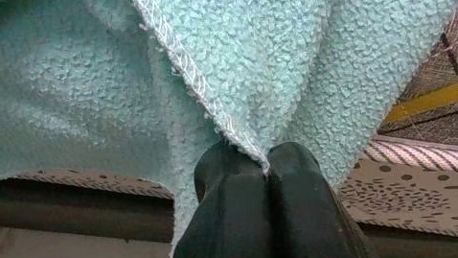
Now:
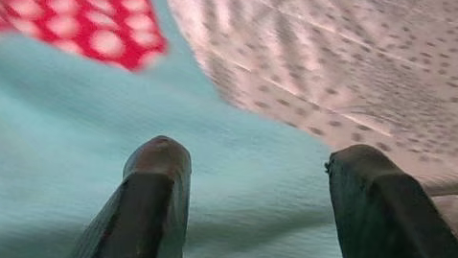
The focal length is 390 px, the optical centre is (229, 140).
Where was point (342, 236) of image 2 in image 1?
on the gripper
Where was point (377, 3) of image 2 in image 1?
out of view
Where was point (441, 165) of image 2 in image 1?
out of view
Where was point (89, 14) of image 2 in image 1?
out of view
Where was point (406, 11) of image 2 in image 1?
out of view
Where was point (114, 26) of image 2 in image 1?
out of view
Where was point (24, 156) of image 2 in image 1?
out of view
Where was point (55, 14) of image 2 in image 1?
out of view
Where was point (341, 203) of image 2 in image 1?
on the gripper
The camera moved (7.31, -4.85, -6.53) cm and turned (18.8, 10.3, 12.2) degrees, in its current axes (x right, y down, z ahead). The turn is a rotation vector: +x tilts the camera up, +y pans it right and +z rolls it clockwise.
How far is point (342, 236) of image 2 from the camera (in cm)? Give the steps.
Same point in image 1: it moves with the camera, so can't triangulate
Depth: about 9.6 cm
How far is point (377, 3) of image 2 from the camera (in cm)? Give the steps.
Same point in image 1: out of view, so can't triangulate
Depth: about 39.4 cm
